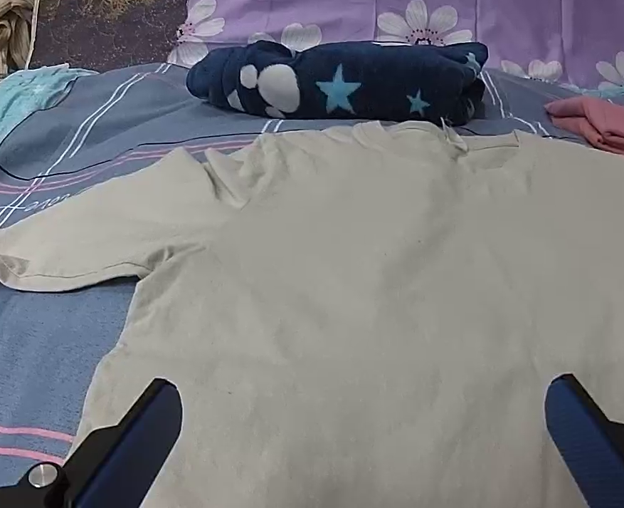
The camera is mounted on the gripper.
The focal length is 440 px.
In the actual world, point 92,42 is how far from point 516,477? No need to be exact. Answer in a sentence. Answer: The vector from point 92,42 to point 516,477 has a length of 123 cm.
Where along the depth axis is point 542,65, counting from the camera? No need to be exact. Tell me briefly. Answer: The picture puts point 542,65 at a depth of 88 cm.
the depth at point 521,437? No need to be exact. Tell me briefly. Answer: The camera is separated from point 521,437 by 17 cm.
